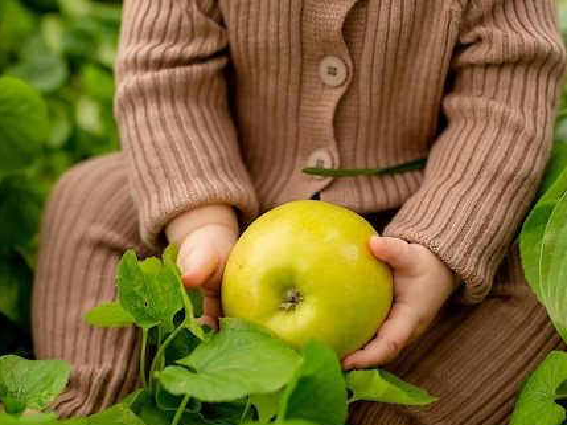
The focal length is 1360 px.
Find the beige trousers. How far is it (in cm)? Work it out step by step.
Pixel: (432, 360)
Edges: (36, 269), (520, 384)
Apparent size = sqrt((520 - 36)^2 + (384 - 269)^2) = 497 px
Actual size ≈ 27.4 cm
Depth = focal length * actual size / apparent size = 1360 * 27.4 / 497 = 75.0 cm
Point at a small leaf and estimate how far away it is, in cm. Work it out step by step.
Pixel: (233, 366)
Edges: (160, 380), (296, 352)
Apparent size = sqrt((296 - 160)^2 + (380 - 352)^2) = 139 px
Actual size ≈ 6.1 cm
Depth = focal length * actual size / apparent size = 1360 * 6.1 / 139 = 59.7 cm
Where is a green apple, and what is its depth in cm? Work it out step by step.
Pixel: (309, 276)
Edges: (231, 250), (390, 302)
Apparent size = sqrt((390 - 231)^2 + (302 - 250)^2) = 167 px
Actual size ≈ 8.0 cm
Depth = focal length * actual size / apparent size = 1360 * 8.0 / 167 = 65.1 cm
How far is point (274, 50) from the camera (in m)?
0.754
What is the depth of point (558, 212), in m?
0.679
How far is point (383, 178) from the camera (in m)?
0.784
